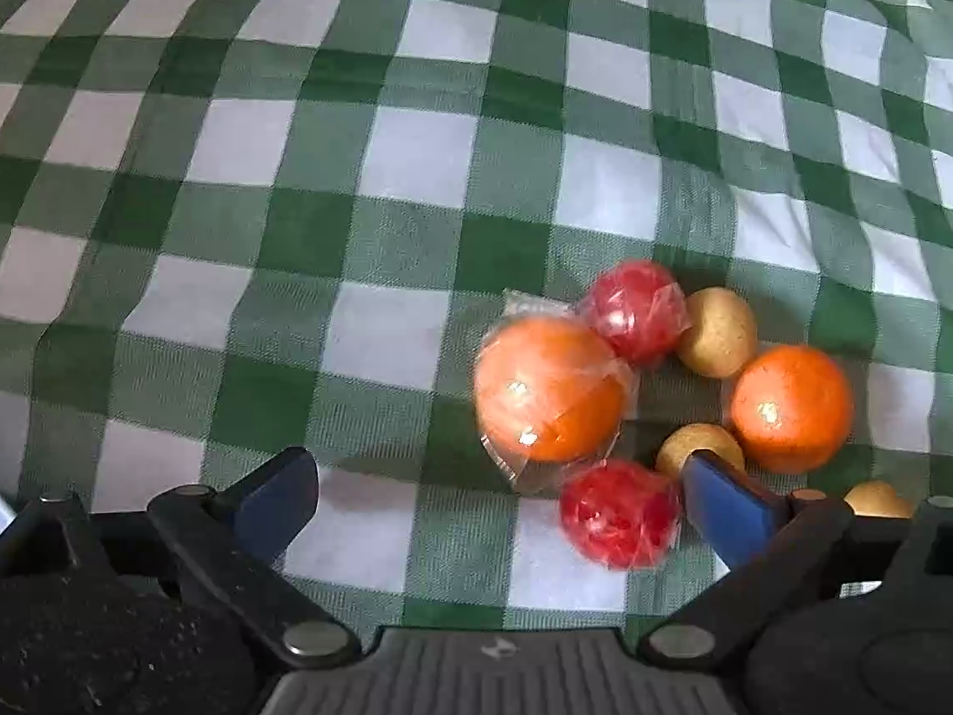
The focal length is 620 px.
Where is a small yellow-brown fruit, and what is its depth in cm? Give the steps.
Location: (718, 342)
Endpoints: (710, 377), (729, 290)
Apparent size = sqrt((729 - 710)^2 + (377 - 290)^2) = 89 px
Real size: about 2.6 cm
Depth = focal length * real size / apparent size = 620 * 2.6 / 89 = 18.1 cm
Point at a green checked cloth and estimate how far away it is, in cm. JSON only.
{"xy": [303, 54], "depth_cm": 19.9}
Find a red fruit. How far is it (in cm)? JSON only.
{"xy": [620, 513], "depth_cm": 14.6}
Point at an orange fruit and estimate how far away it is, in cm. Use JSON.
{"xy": [793, 411], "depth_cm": 15.8}
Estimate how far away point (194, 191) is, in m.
0.178
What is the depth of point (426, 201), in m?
0.186
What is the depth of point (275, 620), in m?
0.063
